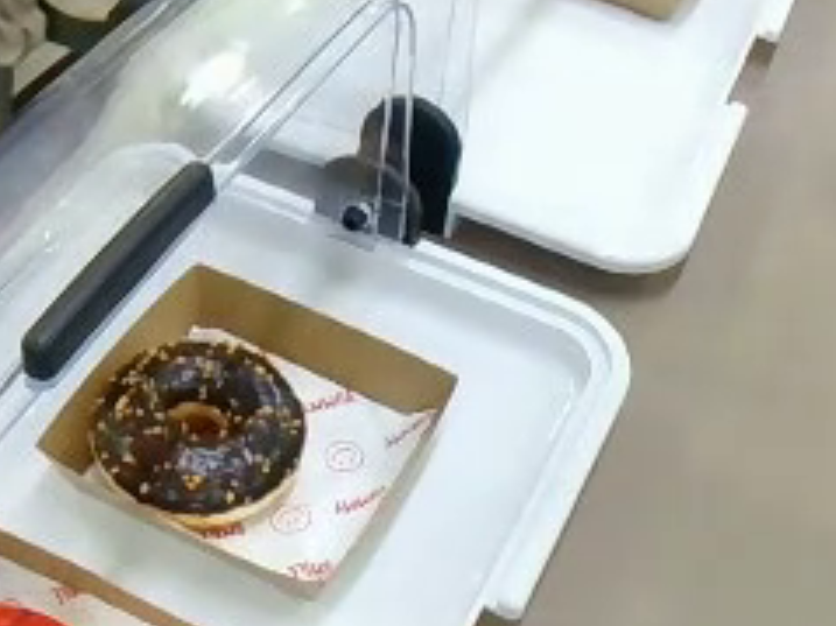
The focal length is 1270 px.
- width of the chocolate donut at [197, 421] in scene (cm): 9.0
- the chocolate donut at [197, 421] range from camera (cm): 53.7
